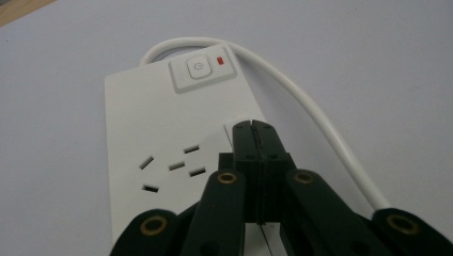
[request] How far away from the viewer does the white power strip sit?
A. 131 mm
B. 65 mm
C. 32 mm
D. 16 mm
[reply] A
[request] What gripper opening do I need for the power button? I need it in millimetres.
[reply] 13 mm
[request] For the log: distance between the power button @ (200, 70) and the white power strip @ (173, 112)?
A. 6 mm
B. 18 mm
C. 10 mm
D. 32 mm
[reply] D
